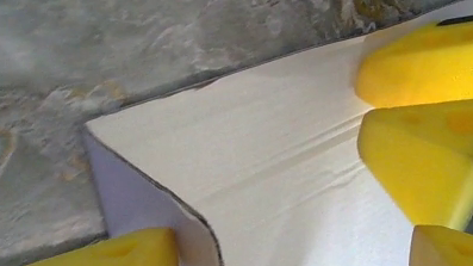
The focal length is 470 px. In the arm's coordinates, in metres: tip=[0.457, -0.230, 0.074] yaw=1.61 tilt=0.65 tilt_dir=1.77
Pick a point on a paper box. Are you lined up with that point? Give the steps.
Paper box: pixel (241, 160)
Spot straight below the gripper: (178, 147)
Offset right in the picture ~ 0.022 m
Offset up in the picture ~ -0.012 m
Picture right, in the arm's axes = (cos(yaw), sin(yaw)) = (cos(1.61), sin(1.61)) = (-0.039, 0.999)
Picture up, in the arm's axes = (-sin(yaw), cos(yaw)) = (-0.999, -0.039)
Move = offset right * picture right + offset up * picture up = 0.022 * (-0.039, 0.999) + (-0.012) * (-0.999, -0.039) = (0.011, 0.022) m
Target = tip + move = (0.457, -0.230) + (0.011, 0.022) = (0.468, -0.208) m
Distance to move = sqrt(0.011**2 + 0.022**2) = 0.025 m
Lined up (within 0.02 m)? 0.025 >= 0.02, so no
